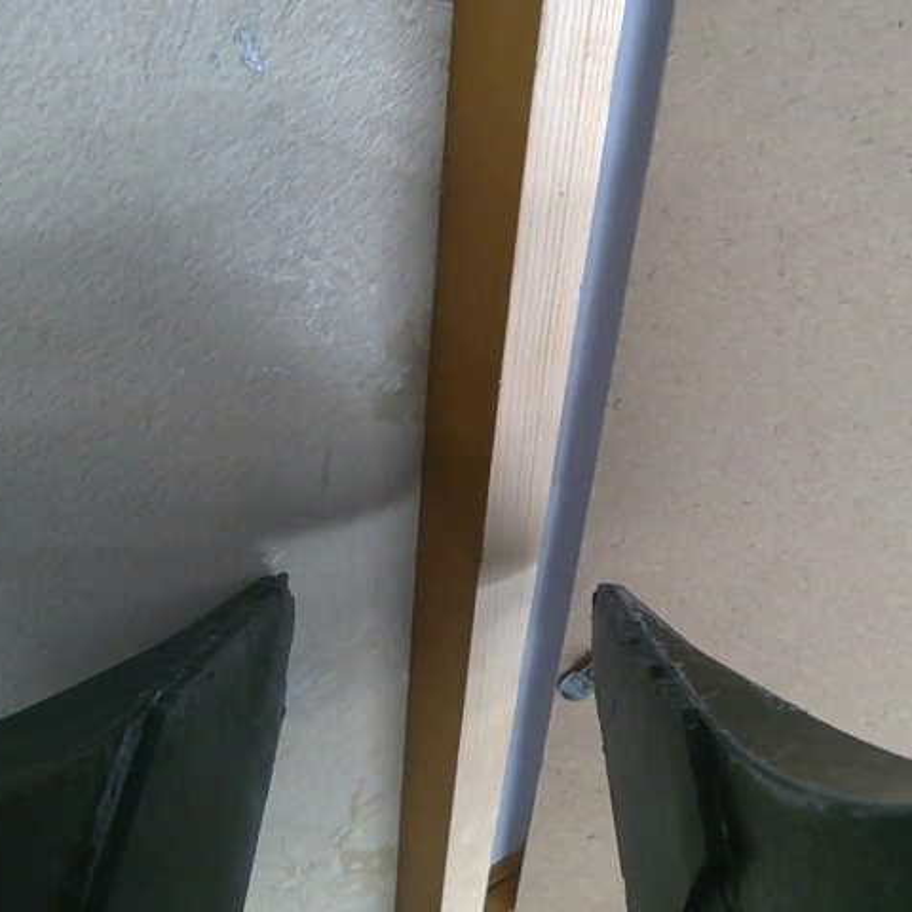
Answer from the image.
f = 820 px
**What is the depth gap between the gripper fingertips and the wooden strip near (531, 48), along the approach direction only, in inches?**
1.3 in

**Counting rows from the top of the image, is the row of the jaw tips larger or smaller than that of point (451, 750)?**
Smaller

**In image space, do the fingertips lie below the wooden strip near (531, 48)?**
Yes

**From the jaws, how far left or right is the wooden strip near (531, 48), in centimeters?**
Right 1.4 cm

